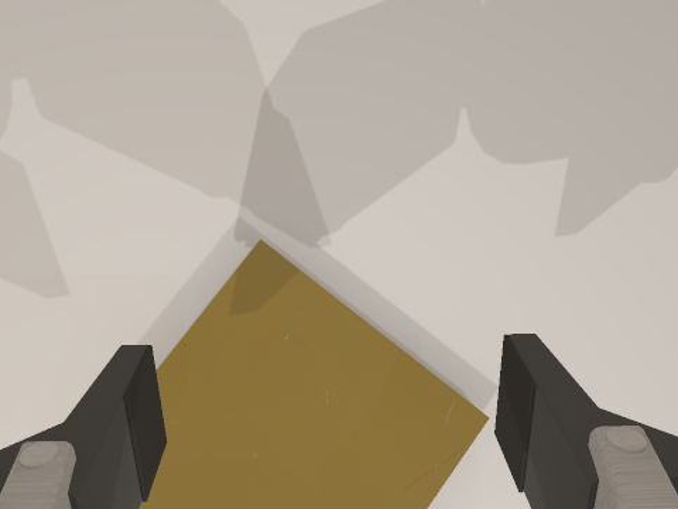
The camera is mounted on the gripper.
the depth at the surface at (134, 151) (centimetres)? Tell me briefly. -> It's about 14.4 centimetres away.
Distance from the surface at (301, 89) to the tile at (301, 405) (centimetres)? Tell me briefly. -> Straight line: 7.7 centimetres.
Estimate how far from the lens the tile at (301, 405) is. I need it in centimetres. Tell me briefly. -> Around 14.0 centimetres.
